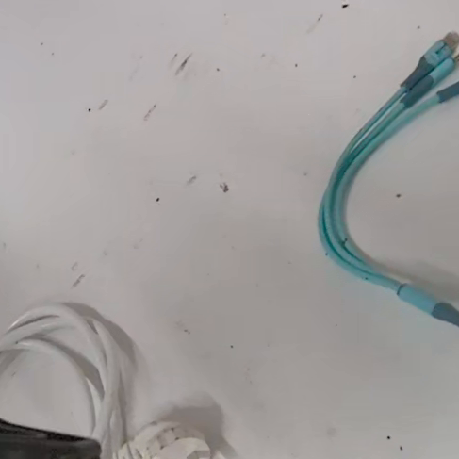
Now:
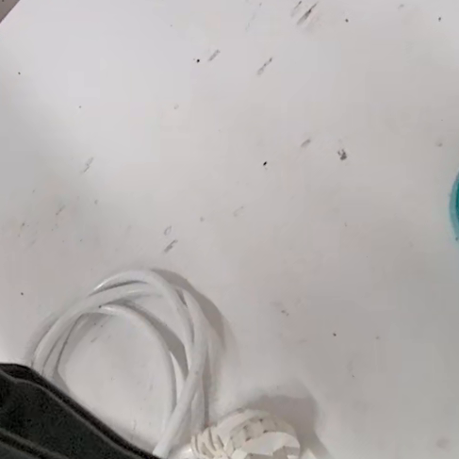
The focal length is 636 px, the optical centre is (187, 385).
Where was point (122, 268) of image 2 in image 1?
[35, 304]
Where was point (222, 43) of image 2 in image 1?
[110, 93]
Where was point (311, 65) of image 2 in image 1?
[190, 109]
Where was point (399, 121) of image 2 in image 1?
[269, 155]
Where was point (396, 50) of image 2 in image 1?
[261, 93]
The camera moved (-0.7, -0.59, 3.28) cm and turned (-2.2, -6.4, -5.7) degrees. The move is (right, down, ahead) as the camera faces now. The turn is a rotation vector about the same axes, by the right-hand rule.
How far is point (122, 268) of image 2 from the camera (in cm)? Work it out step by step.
Match in image 1: (35, 304)
Lens distortion: small, but non-square pixels can throw off triangulation
Depth by eye: about 39.7 cm
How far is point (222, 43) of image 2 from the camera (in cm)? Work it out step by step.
Match in image 1: (110, 93)
Lens distortion: small, but non-square pixels can throw off triangulation
Depth by eye: about 40.6 cm
